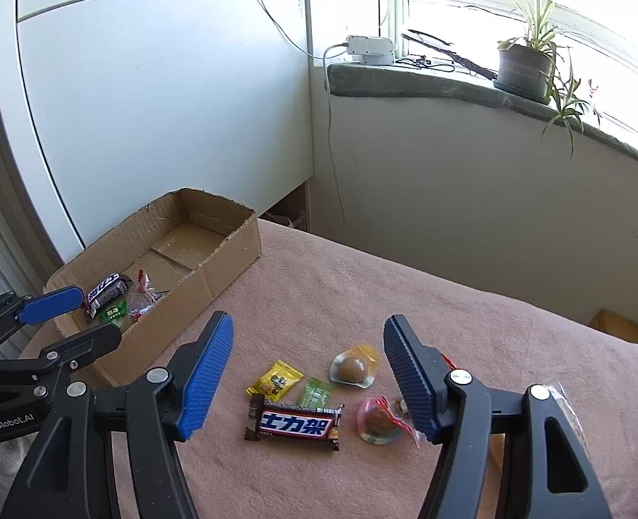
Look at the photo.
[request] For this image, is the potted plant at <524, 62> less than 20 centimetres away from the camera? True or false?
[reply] false
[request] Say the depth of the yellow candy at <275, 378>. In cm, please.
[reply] approximately 23.8 centimetres
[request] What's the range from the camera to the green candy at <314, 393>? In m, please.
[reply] approximately 0.233 metres
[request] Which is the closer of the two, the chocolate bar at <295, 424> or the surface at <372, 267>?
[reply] the chocolate bar at <295, 424>
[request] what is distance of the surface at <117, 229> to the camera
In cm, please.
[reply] approximately 32.8 centimetres
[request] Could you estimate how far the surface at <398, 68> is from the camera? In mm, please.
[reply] approximately 564 millimetres
